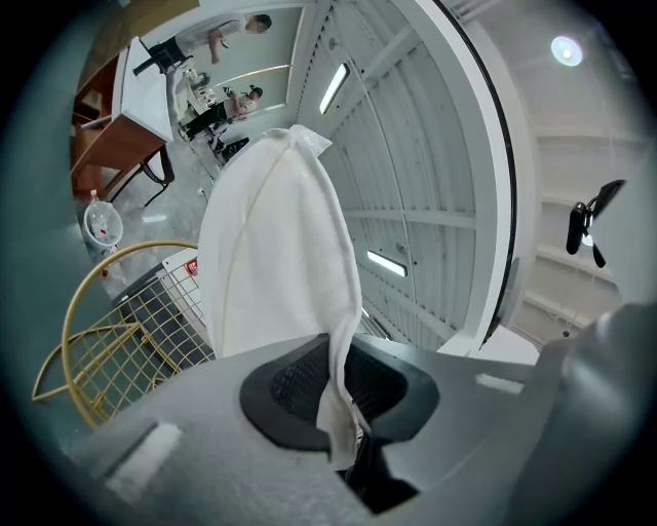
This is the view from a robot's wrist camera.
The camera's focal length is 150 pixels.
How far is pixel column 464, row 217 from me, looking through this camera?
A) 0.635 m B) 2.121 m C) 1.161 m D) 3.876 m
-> C
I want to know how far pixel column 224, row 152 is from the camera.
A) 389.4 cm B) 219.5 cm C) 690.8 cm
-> A
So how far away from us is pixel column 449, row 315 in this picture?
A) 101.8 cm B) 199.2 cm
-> B
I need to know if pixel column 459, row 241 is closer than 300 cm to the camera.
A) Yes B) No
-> A
